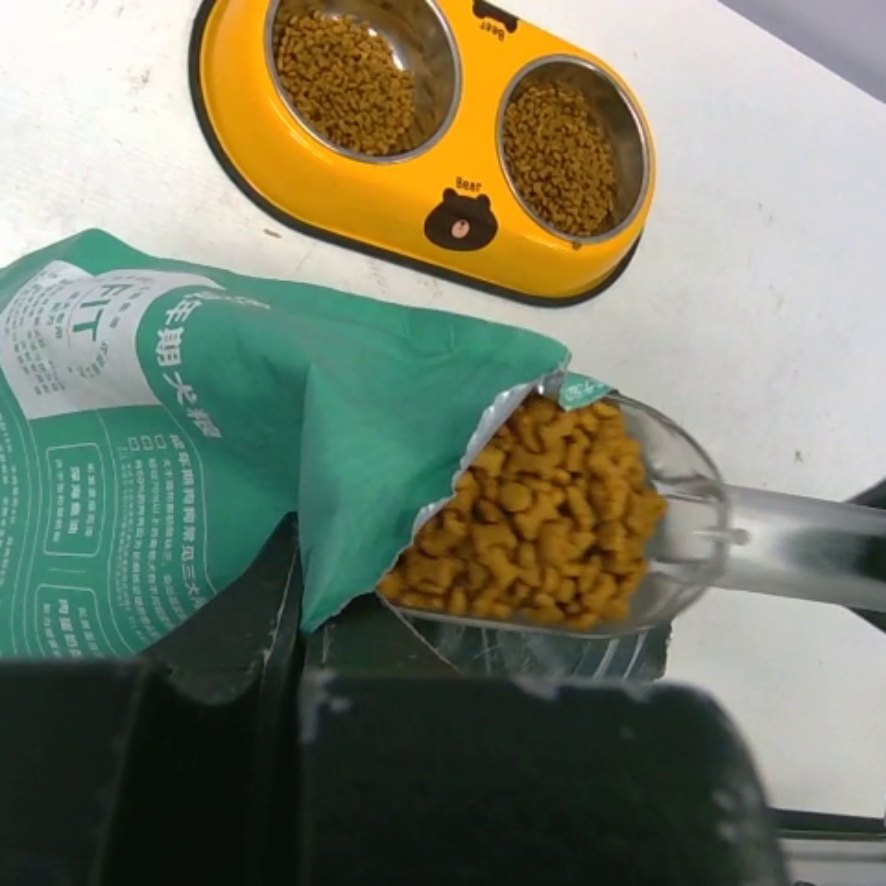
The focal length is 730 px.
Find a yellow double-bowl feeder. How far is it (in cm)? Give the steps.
Position in the image: (449, 205)
Endpoints: (193, 52), (650, 198)
Span in pixels = sqrt((650 - 193)^2 + (198 - 52)^2) = 480 px
Physical span: about 35.0 cm
Depth = focal length * physical span / span in pixels = 730 * 35.0 / 480 = 53.2 cm
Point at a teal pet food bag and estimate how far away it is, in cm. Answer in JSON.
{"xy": [181, 427], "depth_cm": 15.2}
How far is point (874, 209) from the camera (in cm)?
71.9
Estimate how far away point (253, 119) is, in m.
0.46
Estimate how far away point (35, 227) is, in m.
0.44
